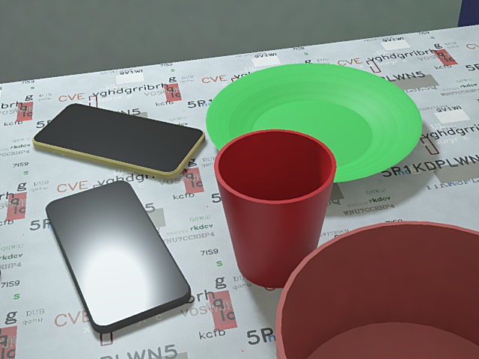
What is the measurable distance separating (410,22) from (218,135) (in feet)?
1.829

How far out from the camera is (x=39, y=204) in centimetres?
60.6

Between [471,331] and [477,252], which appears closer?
[477,252]

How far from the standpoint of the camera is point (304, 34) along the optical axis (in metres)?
1.055

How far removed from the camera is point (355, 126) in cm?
67.7

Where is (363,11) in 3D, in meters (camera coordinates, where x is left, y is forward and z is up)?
(-0.188, 1.050, 0.255)

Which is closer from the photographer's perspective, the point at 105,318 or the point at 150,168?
the point at 105,318

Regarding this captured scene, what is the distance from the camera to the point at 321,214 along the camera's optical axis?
19.03 inches

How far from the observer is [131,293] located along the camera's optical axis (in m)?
0.511

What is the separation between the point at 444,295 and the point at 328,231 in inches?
5.05

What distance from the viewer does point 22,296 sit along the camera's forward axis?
523 millimetres

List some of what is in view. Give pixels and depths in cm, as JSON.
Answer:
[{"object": "cup", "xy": [274, 224], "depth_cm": 46.6}, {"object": "phone", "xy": [116, 256], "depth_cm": 54.1}]

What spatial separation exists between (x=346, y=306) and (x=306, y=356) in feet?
0.141

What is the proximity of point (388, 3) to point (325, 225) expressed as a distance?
587mm

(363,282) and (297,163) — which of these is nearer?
(363,282)

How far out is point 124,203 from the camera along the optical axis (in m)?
0.591

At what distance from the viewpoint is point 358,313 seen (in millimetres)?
476

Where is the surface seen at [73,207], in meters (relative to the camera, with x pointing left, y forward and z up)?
(0.141, 0.589, -0.024)
